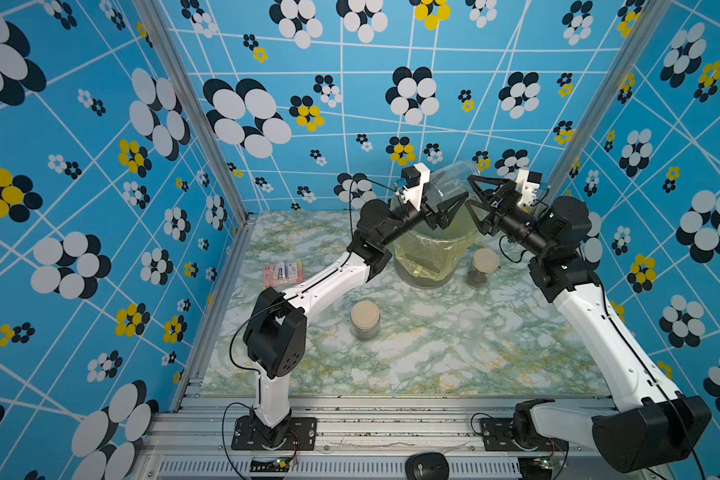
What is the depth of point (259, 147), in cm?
103.2
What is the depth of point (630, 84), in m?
0.810
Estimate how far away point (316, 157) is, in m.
1.066
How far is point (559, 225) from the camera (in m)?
0.505
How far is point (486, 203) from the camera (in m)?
0.569
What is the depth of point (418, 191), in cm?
59.3
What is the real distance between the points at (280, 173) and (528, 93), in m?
0.844
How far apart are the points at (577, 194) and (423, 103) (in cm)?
60.1
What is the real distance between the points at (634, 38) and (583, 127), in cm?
23.6
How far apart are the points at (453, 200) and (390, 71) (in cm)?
48.4
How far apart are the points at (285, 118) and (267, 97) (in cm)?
7.3
